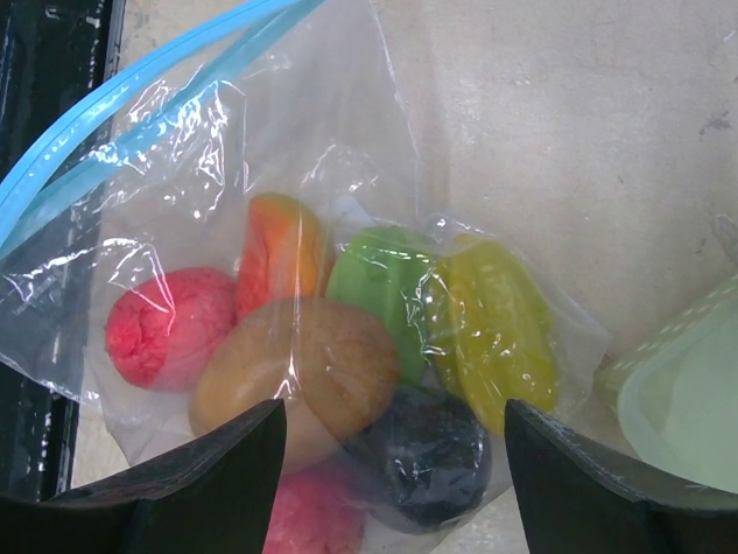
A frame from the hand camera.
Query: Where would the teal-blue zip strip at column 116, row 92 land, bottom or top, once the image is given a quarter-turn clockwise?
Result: top
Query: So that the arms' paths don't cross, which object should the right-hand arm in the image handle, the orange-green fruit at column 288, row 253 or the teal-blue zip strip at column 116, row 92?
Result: the orange-green fruit
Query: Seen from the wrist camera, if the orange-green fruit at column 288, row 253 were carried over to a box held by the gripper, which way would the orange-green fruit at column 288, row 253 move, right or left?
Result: right
